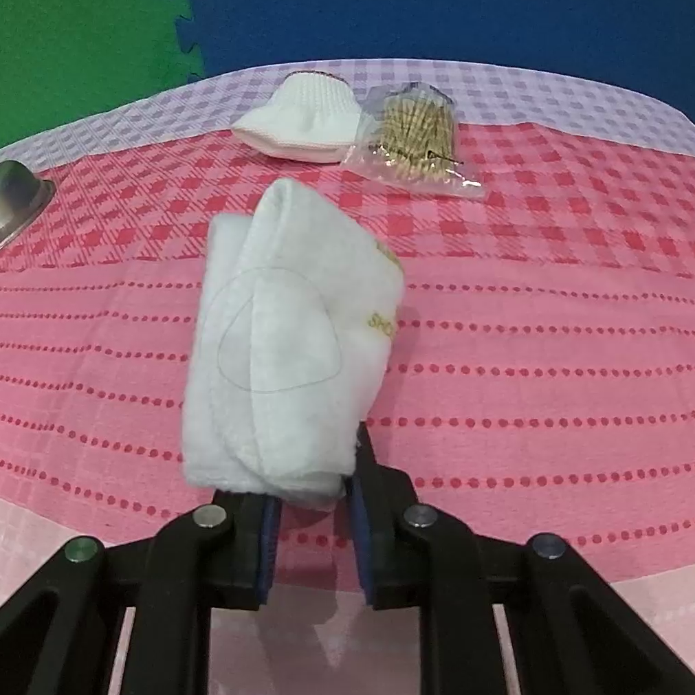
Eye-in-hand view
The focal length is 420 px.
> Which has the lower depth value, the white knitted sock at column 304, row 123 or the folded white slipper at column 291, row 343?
the folded white slipper
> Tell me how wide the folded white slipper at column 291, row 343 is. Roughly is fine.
0.05 metres
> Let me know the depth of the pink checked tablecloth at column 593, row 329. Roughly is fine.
0.15 metres
